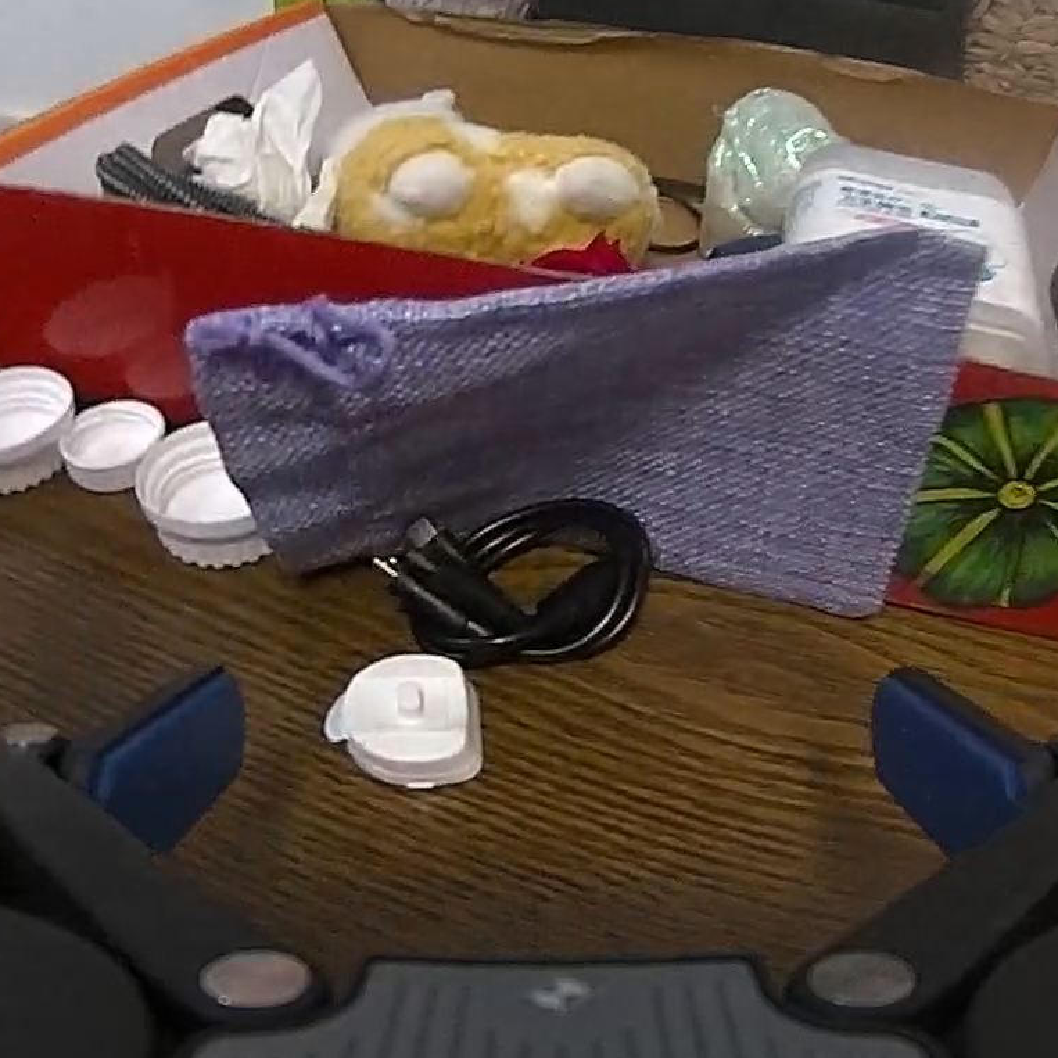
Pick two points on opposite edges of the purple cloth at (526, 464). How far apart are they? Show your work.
Physical size ≈ 13.8 cm
Edges: (249, 498), (944, 413)
Apparent size = sqrt((944 - 249)^2 + (498 - 413)^2) = 700 px
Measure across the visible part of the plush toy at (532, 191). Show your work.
Physical size ≈ 10.7 cm
Edges: (331, 153), (655, 215)
Apparent size = sqrt((655 - 331)^2 + (215 - 153)^2) = 330 px
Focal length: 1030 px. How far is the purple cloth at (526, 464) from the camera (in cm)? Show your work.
Distance = focal length * physical size / apparent size = 1030 * 13.8 / 700 = 20.3 cm
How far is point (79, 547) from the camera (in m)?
0.239
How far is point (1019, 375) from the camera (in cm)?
18.8
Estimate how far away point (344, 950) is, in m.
0.160
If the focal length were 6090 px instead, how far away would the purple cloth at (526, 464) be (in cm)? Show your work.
Distance = focal length * physical size / apparent size = 6090 * 13.8 / 700 = 120.1 cm
